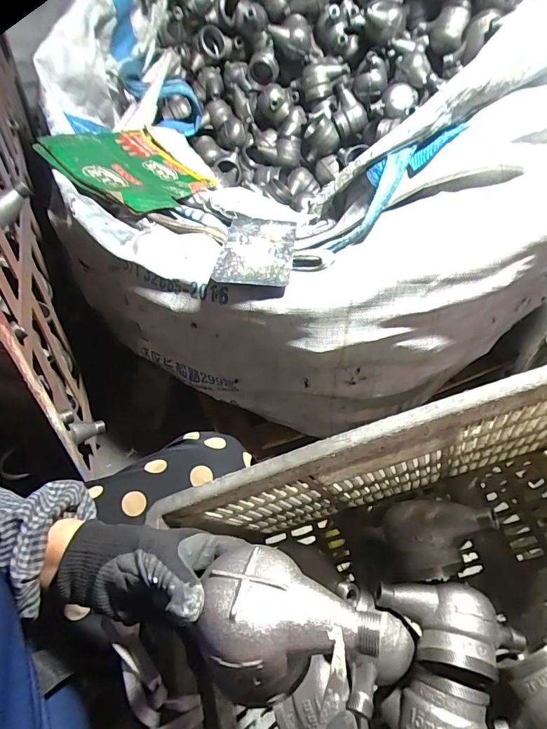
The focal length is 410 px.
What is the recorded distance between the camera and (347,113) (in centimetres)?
108.5

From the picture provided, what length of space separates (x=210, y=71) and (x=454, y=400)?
4.236 feet

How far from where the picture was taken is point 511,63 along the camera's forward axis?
613mm

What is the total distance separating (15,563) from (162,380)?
60.4 centimetres

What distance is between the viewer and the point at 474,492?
54.0 cm

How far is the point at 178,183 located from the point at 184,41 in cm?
58.4

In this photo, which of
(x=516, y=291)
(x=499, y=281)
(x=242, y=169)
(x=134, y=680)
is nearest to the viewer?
(x=134, y=680)

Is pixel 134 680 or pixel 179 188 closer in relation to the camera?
pixel 134 680

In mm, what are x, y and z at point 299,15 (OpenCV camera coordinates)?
(72, -950, 1104)

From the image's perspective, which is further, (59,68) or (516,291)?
(59,68)

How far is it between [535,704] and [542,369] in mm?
322

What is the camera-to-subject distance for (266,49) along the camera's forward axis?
112.7cm

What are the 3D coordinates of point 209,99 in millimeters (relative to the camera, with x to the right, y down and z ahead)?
(-189, -784, 1197)

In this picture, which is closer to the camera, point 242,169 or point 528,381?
point 528,381

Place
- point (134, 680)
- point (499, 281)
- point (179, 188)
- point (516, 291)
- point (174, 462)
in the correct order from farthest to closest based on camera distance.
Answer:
point (179, 188) → point (516, 291) → point (499, 281) → point (174, 462) → point (134, 680)

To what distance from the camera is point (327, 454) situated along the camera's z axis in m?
0.36

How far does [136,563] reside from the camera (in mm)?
296

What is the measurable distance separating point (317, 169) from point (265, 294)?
736mm

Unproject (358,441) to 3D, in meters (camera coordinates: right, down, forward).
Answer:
(0.075, 0.068, 0.356)

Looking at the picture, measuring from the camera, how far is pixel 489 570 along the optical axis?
0.50m

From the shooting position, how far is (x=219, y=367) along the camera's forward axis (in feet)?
2.44

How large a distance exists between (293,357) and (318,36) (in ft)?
3.03

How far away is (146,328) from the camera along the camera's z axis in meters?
0.74
